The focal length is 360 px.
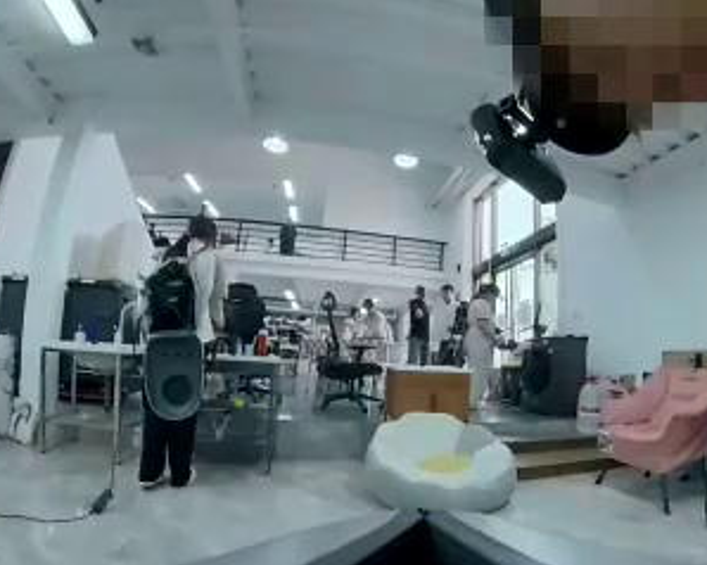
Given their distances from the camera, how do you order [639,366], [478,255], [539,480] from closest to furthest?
[539,480], [639,366], [478,255]

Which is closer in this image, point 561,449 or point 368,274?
point 561,449

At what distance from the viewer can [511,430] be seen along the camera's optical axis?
2.808m

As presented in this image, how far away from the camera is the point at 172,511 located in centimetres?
157.3

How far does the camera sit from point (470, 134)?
10.433 ft

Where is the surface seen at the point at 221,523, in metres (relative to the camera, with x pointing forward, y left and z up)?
(1.507, 0.693, -1.148)

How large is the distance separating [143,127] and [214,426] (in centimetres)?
259.1

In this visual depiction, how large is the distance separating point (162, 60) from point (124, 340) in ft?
7.287

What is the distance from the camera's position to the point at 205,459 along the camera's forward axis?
2.447 metres

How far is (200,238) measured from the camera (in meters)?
2.160

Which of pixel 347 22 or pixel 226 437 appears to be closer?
pixel 347 22

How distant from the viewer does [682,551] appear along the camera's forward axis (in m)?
0.924

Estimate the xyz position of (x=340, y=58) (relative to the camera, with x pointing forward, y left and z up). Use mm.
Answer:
(2525, 141, 1670)

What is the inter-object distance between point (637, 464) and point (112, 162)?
6.150 metres

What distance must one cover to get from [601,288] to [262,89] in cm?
404.8

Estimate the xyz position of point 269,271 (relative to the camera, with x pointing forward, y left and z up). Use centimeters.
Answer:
(580.2, 134.9, 18.1)

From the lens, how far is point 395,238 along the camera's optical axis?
5777 millimetres

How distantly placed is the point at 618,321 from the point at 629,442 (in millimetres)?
2085

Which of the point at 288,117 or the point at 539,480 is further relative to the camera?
the point at 288,117

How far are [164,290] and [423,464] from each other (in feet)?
5.759

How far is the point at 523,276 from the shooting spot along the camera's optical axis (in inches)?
199.48

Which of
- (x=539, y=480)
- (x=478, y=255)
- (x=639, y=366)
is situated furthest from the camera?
(x=478, y=255)

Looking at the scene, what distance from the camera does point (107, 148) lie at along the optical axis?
3986mm
